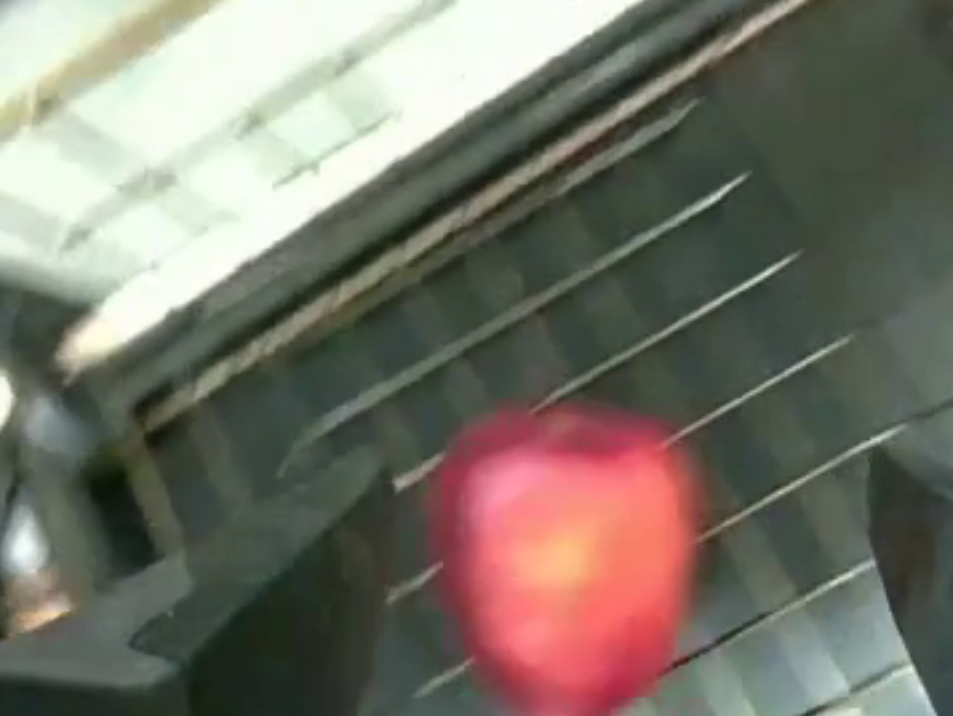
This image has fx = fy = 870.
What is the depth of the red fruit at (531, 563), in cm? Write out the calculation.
Real span ≈ 5.8 cm
Opposite edges: (442, 559), (690, 572)
Span in pixels = √((690 − 442)² + (572 − 559)²) = 248 px
Distance from the camera = focal length × real span / span in pixels = 870 × 5.8 / 248 = 20.3 cm
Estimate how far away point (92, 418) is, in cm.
26.9
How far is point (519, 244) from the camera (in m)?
0.274
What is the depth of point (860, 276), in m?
0.254
